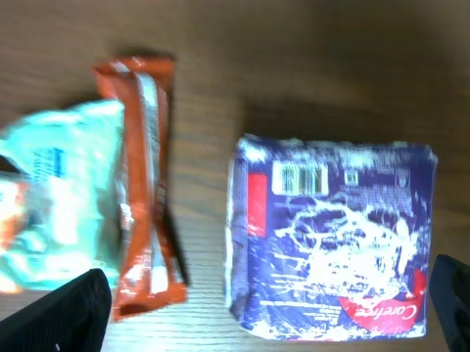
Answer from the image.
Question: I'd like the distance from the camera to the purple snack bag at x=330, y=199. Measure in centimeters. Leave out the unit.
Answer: 18.6

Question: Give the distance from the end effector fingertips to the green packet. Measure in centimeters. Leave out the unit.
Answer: 15.9

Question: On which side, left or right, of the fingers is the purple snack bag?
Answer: right

